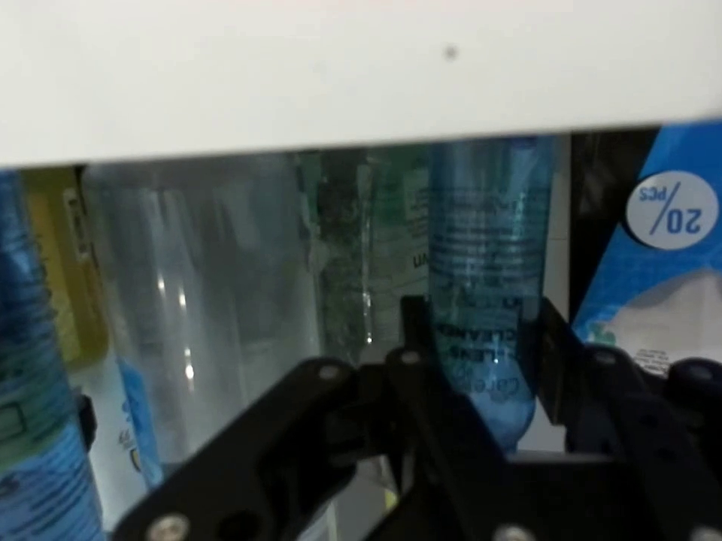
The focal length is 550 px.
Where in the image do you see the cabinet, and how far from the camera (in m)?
(338, 83), 0.062 m

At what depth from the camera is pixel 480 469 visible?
83 mm

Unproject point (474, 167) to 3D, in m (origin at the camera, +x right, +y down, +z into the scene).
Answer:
(0.027, -0.025, 0.131)

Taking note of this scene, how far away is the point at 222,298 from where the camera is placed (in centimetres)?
15.6

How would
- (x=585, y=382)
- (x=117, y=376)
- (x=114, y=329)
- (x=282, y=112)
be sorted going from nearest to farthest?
(x=282, y=112) < (x=585, y=382) < (x=114, y=329) < (x=117, y=376)

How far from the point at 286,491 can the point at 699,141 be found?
12.9 centimetres

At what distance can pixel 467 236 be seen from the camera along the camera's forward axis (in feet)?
0.445

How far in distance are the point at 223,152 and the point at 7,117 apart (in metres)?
0.029

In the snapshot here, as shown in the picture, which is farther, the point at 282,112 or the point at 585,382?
the point at 585,382

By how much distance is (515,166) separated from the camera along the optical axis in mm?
129

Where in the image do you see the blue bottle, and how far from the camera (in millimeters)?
[489,248], 135 millimeters

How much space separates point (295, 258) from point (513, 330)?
2.61 inches

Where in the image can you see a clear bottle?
(225, 316)

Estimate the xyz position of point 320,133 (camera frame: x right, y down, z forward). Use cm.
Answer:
(-0.5, -1.6, 6.4)

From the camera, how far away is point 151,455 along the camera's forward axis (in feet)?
0.559

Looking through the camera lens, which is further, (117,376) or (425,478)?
(117,376)

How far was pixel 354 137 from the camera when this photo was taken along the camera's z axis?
63mm

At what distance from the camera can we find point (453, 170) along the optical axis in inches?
5.29

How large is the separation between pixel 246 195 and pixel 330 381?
62mm

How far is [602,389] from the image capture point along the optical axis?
0.356 feet
